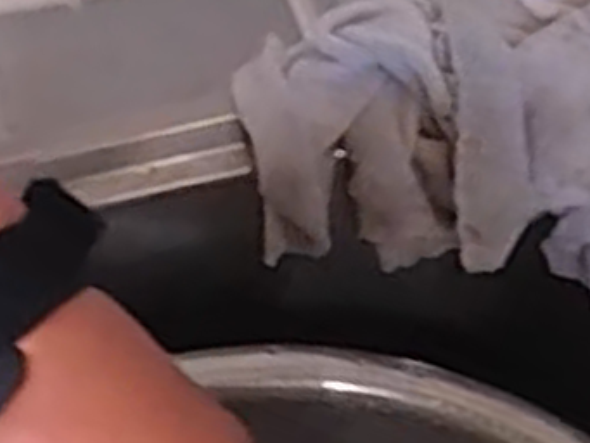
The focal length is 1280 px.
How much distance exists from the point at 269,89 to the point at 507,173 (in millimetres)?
90

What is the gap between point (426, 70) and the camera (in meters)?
0.457

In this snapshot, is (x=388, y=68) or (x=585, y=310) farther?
(x=585, y=310)

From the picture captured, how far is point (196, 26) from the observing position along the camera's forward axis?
4.173 ft

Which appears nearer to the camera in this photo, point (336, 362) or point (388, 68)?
point (388, 68)

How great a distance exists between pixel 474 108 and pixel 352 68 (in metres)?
0.047

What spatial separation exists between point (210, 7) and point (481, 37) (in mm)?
830

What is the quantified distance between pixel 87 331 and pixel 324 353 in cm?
24.5

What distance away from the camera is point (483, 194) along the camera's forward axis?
1.501ft

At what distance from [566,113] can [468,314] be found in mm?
121

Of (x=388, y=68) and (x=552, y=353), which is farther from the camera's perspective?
(x=552, y=353)

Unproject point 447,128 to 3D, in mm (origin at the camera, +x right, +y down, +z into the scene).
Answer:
(55, -33, 460)

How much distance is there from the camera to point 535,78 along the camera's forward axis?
1.513ft

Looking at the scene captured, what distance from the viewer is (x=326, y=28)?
464 mm

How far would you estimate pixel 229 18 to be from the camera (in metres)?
1.280

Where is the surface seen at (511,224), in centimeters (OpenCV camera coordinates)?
(7.8, 0.1, 46.0)

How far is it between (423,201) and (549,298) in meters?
0.081

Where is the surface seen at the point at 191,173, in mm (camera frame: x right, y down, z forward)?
(-38, -17, 472)

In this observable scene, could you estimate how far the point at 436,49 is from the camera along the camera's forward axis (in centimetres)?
46.2

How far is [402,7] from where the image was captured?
47.0cm

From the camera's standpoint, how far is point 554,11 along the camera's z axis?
0.471m
